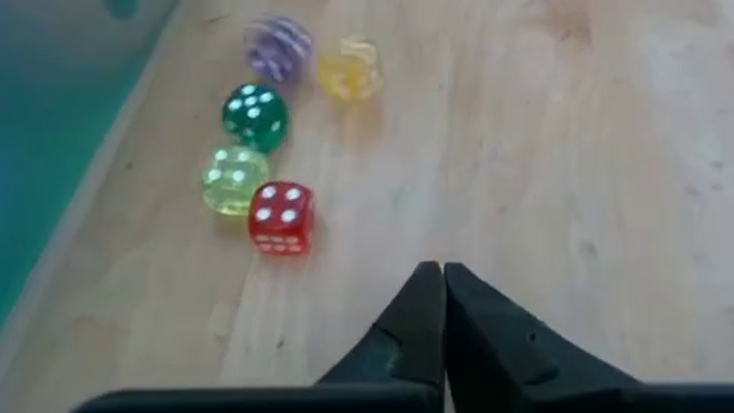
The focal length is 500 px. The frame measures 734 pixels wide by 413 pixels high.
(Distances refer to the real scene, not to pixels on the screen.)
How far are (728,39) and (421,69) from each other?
0.346ft

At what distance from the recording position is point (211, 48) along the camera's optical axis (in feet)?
0.538

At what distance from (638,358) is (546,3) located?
0.122 m

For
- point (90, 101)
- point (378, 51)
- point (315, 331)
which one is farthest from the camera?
point (378, 51)

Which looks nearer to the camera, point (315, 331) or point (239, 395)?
point (239, 395)

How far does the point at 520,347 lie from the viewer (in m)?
0.067

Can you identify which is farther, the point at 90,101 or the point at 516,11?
the point at 516,11

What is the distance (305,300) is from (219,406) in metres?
0.084

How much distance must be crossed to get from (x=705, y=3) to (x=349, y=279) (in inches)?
6.30

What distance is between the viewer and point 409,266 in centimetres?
12.3

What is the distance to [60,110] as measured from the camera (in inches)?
4.98

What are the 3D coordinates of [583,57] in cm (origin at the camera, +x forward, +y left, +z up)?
(15.6, -7.0, 4.8)

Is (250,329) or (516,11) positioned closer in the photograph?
(250,329)

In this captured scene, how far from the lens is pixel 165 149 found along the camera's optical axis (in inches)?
5.67

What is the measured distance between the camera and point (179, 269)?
0.411ft

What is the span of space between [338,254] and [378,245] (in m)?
0.010

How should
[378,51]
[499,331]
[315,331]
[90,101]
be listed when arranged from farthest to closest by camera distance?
[378,51] → [90,101] → [315,331] → [499,331]

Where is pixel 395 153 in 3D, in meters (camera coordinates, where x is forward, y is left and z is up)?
(0.140, -0.008, 0.015)

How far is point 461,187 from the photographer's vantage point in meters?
0.134

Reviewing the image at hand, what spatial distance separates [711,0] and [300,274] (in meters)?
0.172

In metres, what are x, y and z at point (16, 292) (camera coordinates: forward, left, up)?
(0.123, 0.084, -0.021)

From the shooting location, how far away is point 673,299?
115 millimetres

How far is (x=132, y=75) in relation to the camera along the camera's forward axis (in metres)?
0.155
